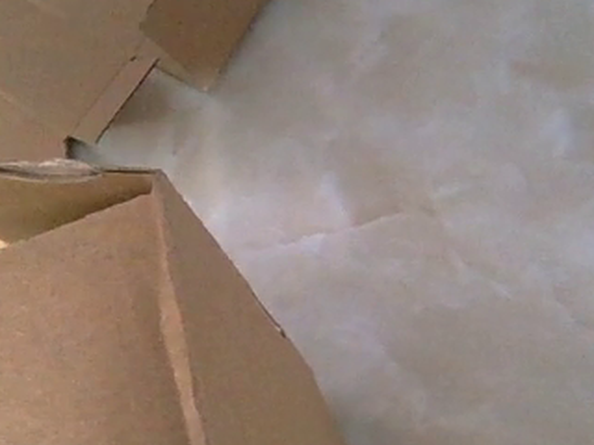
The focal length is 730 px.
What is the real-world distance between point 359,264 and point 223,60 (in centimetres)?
11.8

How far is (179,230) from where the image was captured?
110 millimetres

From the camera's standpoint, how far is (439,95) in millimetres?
278

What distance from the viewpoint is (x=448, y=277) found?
254mm

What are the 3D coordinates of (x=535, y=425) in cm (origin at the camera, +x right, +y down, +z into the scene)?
(7.6, 6.5, 22.6)

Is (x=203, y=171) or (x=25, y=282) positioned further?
(x=203, y=171)

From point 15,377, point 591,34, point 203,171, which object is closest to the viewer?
point 15,377

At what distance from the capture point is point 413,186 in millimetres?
271

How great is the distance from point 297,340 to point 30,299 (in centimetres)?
17.4

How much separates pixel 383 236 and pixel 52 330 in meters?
0.18

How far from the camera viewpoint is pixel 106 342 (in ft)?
0.33

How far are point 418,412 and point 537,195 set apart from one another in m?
0.09

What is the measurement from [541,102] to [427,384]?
0.352 feet

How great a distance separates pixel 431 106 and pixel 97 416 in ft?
0.69

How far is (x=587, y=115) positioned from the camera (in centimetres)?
25.1

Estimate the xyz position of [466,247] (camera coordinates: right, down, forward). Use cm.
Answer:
(6.0, 0.9, 25.5)

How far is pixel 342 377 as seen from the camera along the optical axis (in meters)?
0.26

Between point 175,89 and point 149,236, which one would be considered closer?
point 149,236

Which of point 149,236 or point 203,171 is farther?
point 203,171

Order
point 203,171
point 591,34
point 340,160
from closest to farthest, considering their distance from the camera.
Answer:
point 591,34, point 340,160, point 203,171

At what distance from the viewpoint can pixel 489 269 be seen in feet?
0.82

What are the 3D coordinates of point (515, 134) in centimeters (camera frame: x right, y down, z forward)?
(7.8, -3.1, 26.0)

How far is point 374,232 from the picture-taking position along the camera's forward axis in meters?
0.27
